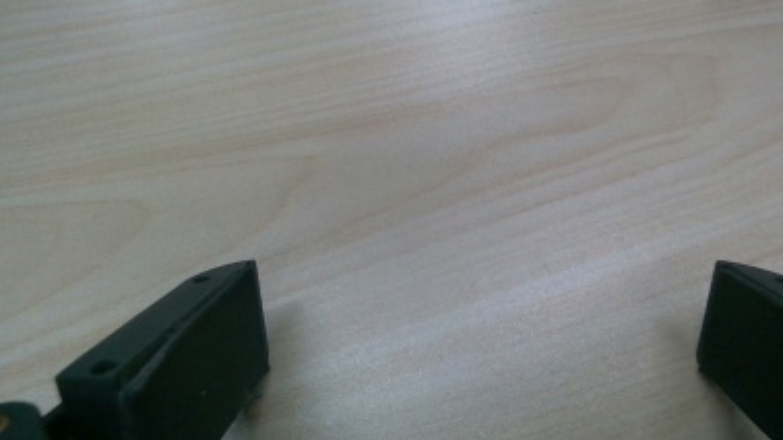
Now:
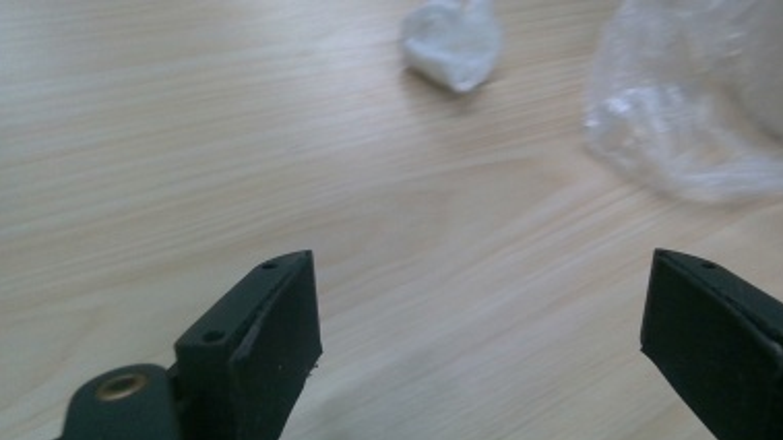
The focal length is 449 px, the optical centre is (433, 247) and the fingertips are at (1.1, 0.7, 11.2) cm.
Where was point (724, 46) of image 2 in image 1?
out of view
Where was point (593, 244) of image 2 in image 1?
out of view
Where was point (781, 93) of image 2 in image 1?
out of view
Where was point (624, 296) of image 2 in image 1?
out of view
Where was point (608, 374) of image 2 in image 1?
out of view
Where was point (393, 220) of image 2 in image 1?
[649, 85]
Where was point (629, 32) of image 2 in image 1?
out of view
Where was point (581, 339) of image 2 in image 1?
out of view
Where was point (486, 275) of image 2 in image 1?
[782, 163]
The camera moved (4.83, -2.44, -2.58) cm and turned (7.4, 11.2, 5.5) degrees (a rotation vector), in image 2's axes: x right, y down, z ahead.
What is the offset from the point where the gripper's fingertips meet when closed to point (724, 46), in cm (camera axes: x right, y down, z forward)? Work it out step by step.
Match in image 1: out of view, so can't triangulate
Depth by eye ≈ 23.4 cm
Right of the camera ≈ 15.3 cm
Down from the camera ≈ -10.6 cm
From the fingertips = (right, down, depth) - fingertips = (15.3, -10.6, 23.4) - (1.1, 0.7, 11.2) = (14.2, -11.3, 12.2) cm
Between the fingers? no
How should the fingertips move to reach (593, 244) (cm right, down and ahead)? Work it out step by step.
Match in image 1: out of view, so can't triangulate
Depth by eye ≈ 18.0 cm
Right of the camera = (x - centre x) × depth / focal length = (593 - 433) × 18.0 / 449 = 6.4 cm
Down from the camera = (y - centre y) × depth / focal length = (244 - 247) × 18.0 / 449 = -0.1 cm
From the fingertips = (right, down, depth) - fingertips = (6.4, -0.1, 18.0) - (1.1, 0.7, 11.2) = (5.3, -0.8, 6.8) cm
Between the fingers? no
